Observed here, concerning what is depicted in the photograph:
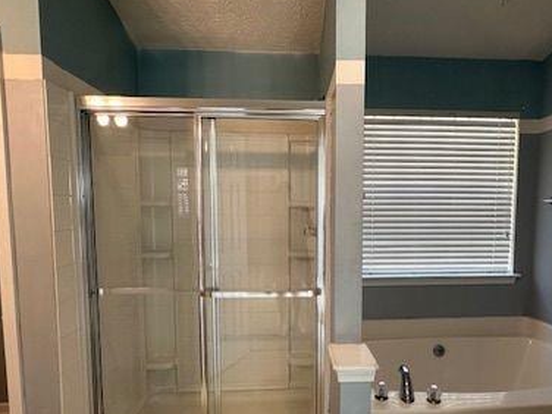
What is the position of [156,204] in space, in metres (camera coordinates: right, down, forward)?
(-0.68, 0.00, 2.67)

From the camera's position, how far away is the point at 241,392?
2708mm

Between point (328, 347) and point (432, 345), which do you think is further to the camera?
point (432, 345)

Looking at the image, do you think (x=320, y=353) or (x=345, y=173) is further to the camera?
(x=320, y=353)

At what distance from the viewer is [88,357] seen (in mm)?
2130

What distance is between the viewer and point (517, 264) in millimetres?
2865

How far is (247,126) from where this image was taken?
2.39 metres

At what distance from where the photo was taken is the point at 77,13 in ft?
7.00

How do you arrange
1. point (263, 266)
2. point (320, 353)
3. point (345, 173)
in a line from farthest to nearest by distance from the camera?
point (263, 266) → point (320, 353) → point (345, 173)

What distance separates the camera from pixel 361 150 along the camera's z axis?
173cm

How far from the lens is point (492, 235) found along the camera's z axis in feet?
9.47

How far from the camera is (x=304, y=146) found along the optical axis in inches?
92.6

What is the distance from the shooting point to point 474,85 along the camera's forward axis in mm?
2833

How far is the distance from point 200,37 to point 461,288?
2.29 metres

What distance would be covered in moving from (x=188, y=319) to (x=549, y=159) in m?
2.48

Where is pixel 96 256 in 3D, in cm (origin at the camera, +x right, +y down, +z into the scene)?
(-85, 25, 224)

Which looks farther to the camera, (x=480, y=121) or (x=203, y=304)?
(x=480, y=121)

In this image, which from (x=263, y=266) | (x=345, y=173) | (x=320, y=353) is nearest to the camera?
(x=345, y=173)

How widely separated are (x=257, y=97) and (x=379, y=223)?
1123 millimetres

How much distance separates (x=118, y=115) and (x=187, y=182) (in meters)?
0.50

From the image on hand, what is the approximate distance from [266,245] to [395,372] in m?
1.18

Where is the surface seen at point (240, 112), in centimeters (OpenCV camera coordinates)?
(-16, -44, 218)

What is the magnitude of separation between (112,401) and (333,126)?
1831 mm
